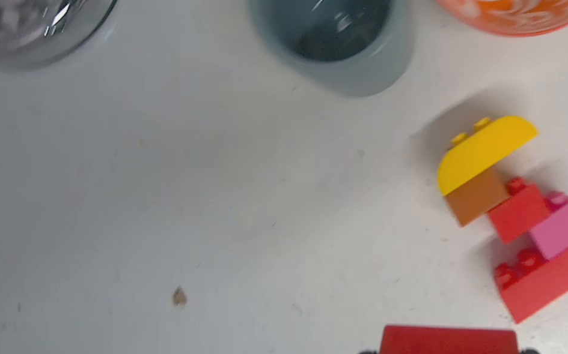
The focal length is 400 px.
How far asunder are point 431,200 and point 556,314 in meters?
0.100

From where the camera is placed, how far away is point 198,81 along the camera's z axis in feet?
0.955

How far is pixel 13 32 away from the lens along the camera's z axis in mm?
311

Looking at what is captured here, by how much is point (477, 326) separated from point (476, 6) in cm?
18.2

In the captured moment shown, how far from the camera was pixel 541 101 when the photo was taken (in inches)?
8.36

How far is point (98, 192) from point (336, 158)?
6.10 inches

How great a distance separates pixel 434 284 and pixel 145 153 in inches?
7.90

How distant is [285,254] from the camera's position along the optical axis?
0.275 metres

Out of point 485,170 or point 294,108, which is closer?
point 485,170

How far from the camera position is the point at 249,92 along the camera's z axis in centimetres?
27.9

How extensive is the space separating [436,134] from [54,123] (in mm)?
248

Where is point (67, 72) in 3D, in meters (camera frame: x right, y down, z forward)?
(-0.131, -0.066, 0.323)

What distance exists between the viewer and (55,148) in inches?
12.86

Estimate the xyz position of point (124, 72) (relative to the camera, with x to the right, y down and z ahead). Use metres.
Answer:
(-0.096, -0.065, 0.309)

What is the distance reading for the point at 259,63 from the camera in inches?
10.86

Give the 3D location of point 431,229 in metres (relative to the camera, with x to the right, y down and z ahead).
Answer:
(0.090, 0.032, 0.241)

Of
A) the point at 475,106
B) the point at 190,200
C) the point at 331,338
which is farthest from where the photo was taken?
the point at 190,200

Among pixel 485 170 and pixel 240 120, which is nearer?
pixel 485 170

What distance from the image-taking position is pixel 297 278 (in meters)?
0.273

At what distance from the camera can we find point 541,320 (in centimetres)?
21.9

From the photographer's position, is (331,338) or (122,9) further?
(122,9)

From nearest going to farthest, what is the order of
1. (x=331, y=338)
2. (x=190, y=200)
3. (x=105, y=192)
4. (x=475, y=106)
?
(x=475, y=106) → (x=331, y=338) → (x=190, y=200) → (x=105, y=192)

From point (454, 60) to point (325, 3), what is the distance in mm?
85
